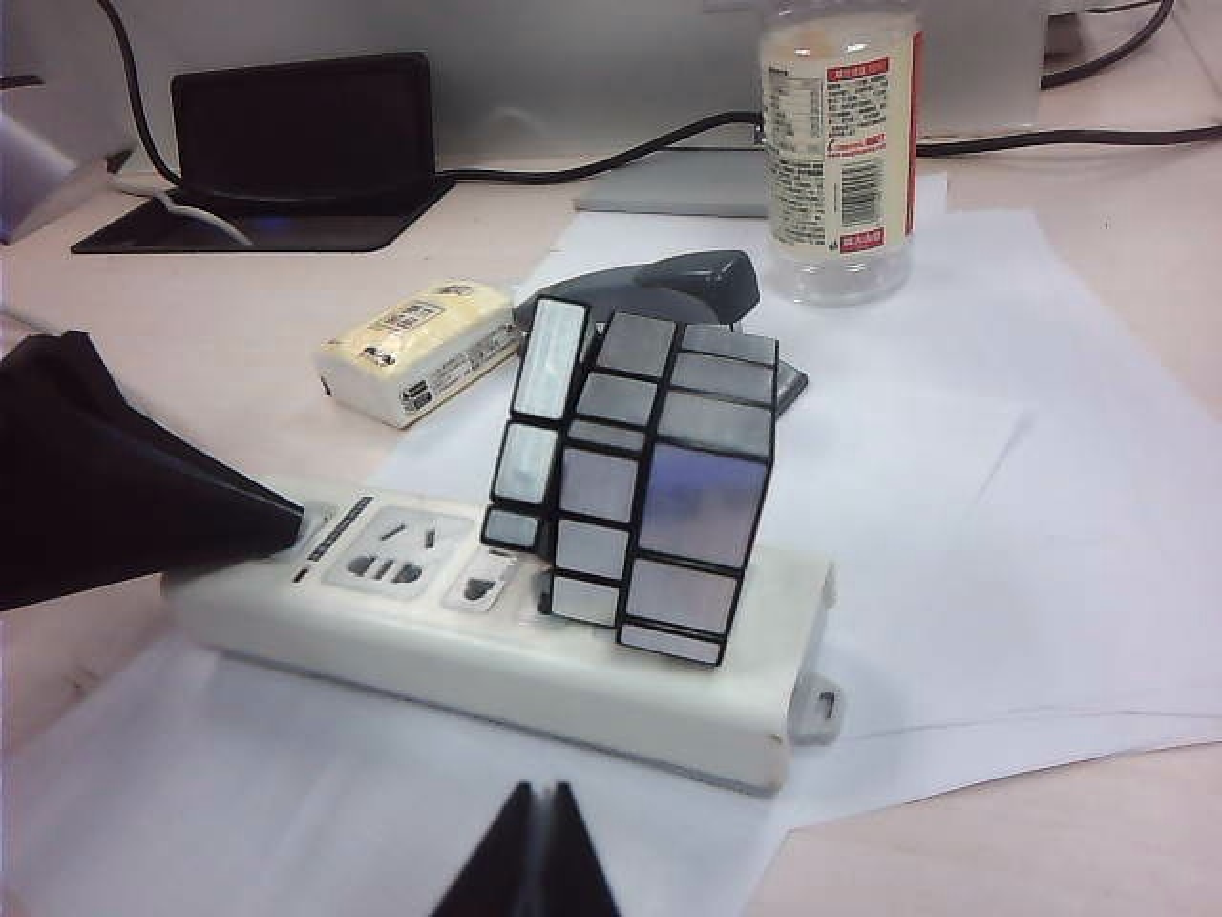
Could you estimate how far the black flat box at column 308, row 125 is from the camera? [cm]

I'd estimate 62.3 centimeters.

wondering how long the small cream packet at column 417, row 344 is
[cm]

About 8.9 centimeters.

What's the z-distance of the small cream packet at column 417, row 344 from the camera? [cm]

Looks like 37.2 centimeters.

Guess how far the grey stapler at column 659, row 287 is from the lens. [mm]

Close to 334 millimeters.

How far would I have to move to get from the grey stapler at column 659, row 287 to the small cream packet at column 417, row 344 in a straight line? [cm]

The distance is about 11.0 centimeters.

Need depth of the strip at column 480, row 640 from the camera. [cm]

The depth is 22.4 centimeters.

